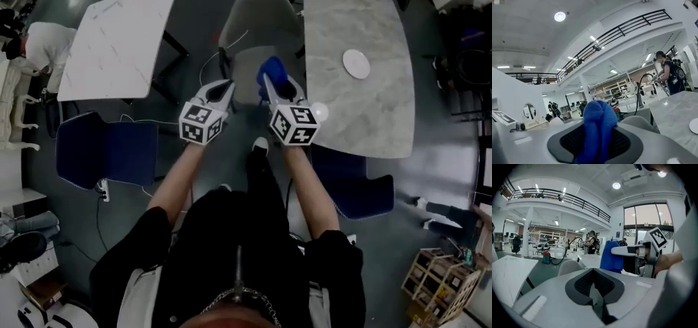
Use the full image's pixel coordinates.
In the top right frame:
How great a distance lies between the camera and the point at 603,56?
269.7 cm

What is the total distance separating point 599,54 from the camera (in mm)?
2690

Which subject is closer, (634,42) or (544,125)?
(544,125)

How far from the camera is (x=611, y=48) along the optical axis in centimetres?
245.8

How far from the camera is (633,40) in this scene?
2.070m

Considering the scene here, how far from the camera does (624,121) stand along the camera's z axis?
535 mm

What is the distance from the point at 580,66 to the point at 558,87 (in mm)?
2738

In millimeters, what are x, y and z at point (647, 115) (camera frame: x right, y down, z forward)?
(1580, 967, 1488)

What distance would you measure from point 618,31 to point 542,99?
4.440m

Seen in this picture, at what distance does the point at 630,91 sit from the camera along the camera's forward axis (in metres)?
2.400

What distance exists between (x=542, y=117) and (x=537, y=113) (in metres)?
0.237

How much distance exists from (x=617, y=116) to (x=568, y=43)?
4979 millimetres

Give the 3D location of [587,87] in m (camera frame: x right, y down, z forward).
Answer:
(-0.380, 0.256, 3.248)

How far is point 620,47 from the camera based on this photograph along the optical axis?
2.323 meters

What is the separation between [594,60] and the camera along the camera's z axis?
2.941 metres
